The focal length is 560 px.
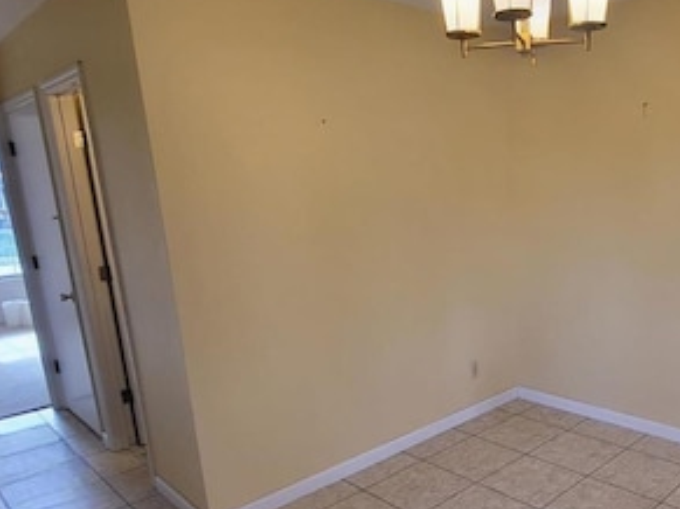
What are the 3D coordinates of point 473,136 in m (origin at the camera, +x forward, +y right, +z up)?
(3.34, 0.82, 0.72)

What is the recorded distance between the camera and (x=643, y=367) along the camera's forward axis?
295 cm

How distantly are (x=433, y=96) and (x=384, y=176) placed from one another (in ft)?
1.87

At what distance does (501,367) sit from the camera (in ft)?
12.0

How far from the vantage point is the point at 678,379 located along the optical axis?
2.76m

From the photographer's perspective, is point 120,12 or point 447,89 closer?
point 120,12

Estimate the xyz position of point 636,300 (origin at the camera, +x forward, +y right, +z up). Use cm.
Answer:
(293, 172, -26)

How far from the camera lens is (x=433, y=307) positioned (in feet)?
10.9

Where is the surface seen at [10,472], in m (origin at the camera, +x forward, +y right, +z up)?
(3.75, -1.72, -1.23)

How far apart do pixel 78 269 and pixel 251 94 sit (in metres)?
1.65

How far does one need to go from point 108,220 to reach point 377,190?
1210 mm

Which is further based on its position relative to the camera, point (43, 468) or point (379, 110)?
point (43, 468)

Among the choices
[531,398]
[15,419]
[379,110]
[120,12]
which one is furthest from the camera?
[15,419]

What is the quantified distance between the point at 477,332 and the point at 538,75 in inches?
65.2

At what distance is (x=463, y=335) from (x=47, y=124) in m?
2.51

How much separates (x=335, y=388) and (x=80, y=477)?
1507 millimetres

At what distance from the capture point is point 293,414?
2908 millimetres

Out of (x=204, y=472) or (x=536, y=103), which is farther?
(x=536, y=103)

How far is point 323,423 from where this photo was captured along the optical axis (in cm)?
301

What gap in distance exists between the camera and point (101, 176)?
294 cm

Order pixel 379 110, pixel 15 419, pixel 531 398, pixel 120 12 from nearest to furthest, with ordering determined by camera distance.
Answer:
pixel 120 12 → pixel 379 110 → pixel 531 398 → pixel 15 419

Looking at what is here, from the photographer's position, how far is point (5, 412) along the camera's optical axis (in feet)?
15.8

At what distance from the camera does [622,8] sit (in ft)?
8.97
